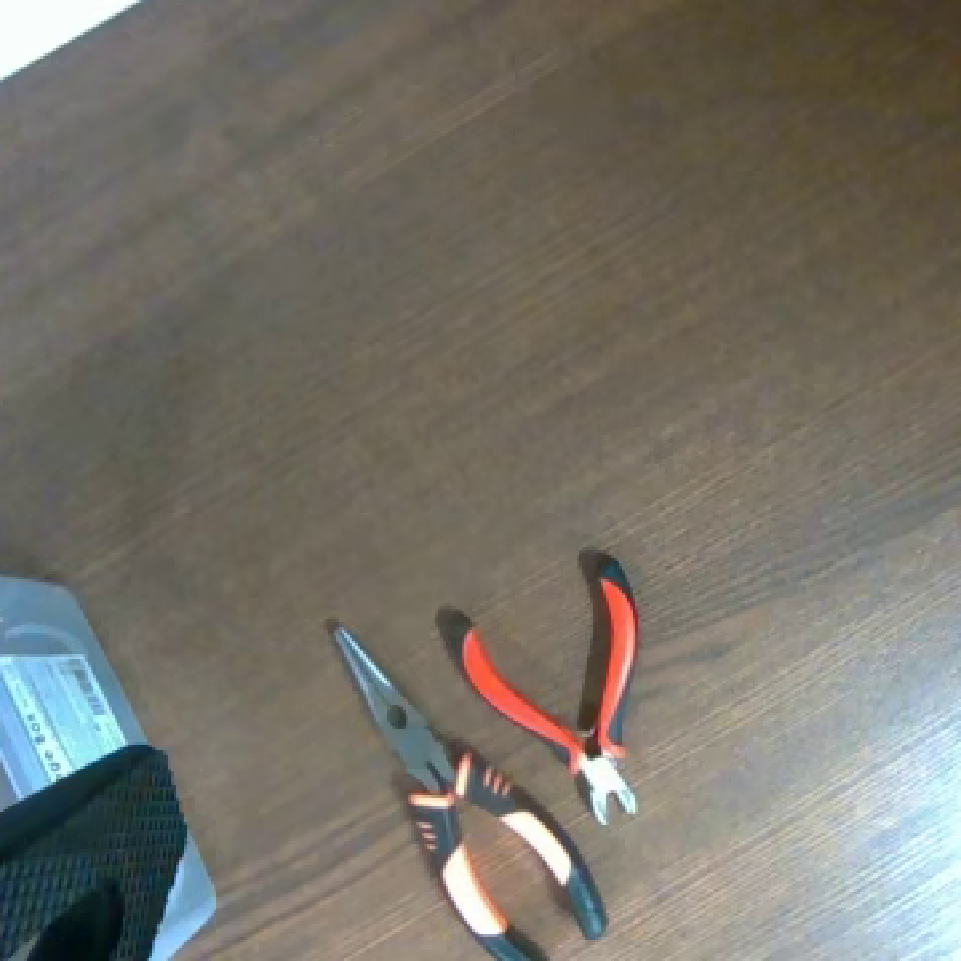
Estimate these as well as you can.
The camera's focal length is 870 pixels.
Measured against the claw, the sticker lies left.
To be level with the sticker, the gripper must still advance eighteen centimetres.
